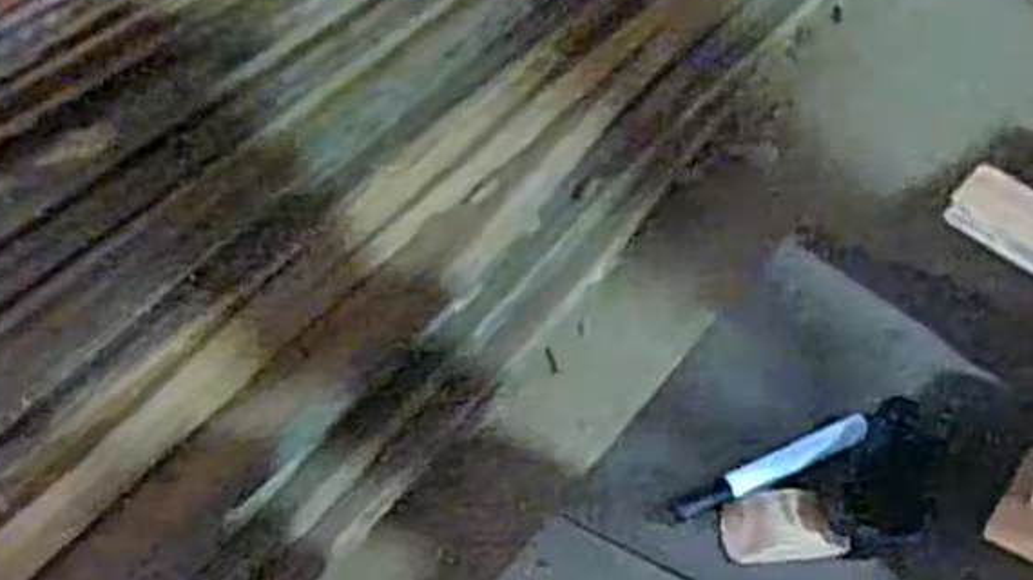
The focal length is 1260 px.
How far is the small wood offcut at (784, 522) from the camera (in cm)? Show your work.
Edge pixels: (721, 549), (849, 539)
Real size across the view ≈ 7.4 cm
Size in the image = √((849 - 721)² + (549 - 539)²) = 128 px
Depth = focal length · real size / size in the image = 1260 · 7.4 / 128 = 72.8 cm
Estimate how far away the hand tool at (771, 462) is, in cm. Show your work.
Edge pixels: (672, 517), (868, 422)
Real size across the view ≈ 12.9 cm
Size in the image = √((868 - 672)² + (517 - 422)²) = 218 px
Depth = focal length · real size / size in the image = 1260 · 12.9 / 218 = 74.6 cm
